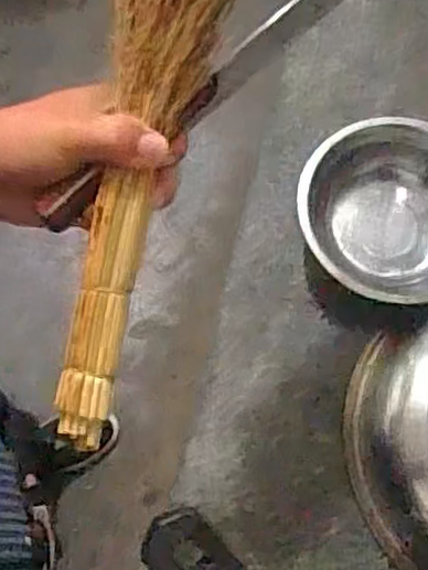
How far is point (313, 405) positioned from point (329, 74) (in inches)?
13.79

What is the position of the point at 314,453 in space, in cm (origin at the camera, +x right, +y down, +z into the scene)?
(9.0, 15.1, 67.5)

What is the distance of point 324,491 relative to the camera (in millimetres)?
665

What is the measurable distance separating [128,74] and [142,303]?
42.33 inches

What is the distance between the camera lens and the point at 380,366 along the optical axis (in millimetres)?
701

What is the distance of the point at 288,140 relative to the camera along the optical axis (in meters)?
0.78

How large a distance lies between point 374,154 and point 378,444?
0.916 ft

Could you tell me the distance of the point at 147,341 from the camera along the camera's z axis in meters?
1.43

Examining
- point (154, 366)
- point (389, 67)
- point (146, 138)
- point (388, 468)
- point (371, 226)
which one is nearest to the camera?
point (146, 138)

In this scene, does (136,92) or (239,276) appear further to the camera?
(239,276)

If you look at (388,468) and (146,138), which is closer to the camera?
(146,138)

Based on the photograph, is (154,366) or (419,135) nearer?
(419,135)

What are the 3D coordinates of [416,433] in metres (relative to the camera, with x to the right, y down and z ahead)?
(0.179, 0.132, 0.671)

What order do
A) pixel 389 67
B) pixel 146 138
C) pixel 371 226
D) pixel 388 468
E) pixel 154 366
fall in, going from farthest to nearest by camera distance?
pixel 154 366, pixel 389 67, pixel 371 226, pixel 388 468, pixel 146 138

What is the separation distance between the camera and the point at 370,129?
735mm

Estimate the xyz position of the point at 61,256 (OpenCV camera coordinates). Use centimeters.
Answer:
(-27.7, -5.1, 138.0)

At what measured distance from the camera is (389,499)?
2.162 ft

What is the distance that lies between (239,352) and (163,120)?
0.34 metres

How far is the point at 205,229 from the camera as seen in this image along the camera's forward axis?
1.49 metres

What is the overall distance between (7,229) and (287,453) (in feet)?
2.78

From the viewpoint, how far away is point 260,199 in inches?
29.53

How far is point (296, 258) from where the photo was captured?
2.397 feet

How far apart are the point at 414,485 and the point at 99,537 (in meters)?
0.74
